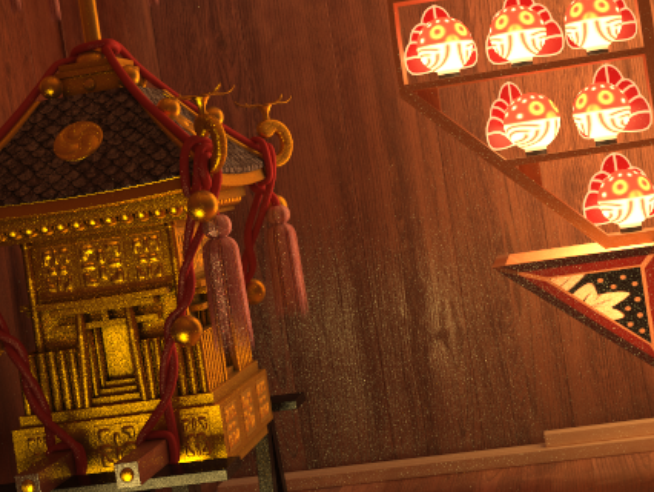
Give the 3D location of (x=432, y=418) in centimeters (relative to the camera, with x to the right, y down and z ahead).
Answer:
(31, 51, 402)

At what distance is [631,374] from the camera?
3909 mm

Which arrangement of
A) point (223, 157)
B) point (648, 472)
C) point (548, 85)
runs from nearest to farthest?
point (223, 157) < point (648, 472) < point (548, 85)

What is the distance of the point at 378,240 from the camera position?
400cm

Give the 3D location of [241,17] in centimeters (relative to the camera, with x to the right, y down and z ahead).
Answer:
(-25, -68, 402)

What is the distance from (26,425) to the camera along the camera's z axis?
243 cm

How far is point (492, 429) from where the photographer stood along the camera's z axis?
13.1 ft

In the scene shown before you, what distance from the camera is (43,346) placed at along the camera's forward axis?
2456 mm

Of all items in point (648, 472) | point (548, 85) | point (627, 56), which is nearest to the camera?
point (627, 56)

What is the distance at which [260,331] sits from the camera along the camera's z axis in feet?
13.4

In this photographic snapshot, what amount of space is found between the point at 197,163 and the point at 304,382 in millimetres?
1900

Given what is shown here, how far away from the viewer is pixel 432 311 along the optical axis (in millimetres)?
3992

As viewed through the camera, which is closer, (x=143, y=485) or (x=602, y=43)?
(x=143, y=485)

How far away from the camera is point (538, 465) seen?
12.6 ft

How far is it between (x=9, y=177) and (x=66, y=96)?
0.22 m

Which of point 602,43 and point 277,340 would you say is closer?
point 602,43

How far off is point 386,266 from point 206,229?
5.87 feet

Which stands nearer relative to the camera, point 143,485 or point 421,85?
point 143,485

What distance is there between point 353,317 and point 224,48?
888 millimetres

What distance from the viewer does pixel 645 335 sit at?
3155 mm

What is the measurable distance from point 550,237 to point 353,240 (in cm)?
58

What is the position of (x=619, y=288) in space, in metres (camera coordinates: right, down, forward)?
(0.68, 0.10, 3.16)

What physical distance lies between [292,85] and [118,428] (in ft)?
5.98
